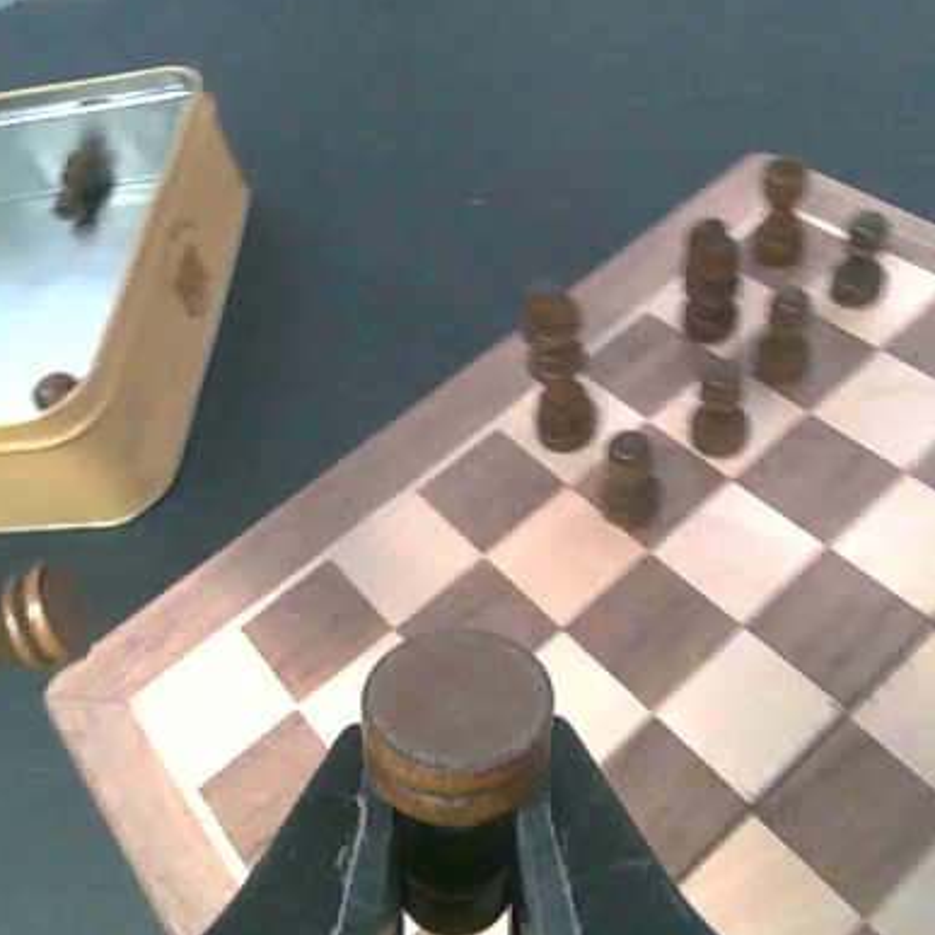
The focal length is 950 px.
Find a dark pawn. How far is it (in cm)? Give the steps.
Pixel: (861, 276)
Edges: (854, 308), (866, 214)
Span in the image = √((866 − 854)² + (308 − 214)²) = 95 px
Actual span ≈ 2.8 cm
Depth = focal length × actual span ÷ span in the image = 950 × 2.8 ÷ 95 = 28.0 cm
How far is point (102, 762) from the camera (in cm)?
23.6
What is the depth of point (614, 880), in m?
0.061
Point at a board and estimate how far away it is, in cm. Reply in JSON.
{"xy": [883, 682], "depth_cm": 20.9}
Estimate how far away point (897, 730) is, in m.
0.202
